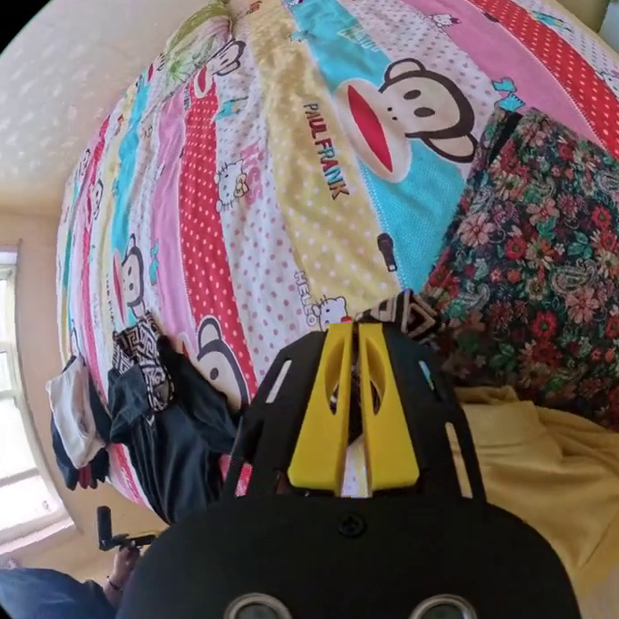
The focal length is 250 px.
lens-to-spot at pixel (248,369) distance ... 0.348 m
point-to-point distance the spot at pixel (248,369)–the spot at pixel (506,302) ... 0.326 m
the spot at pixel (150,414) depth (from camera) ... 0.464 m
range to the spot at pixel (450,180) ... 0.219 m
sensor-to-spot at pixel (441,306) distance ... 0.222 m
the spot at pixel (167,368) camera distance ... 0.424 m
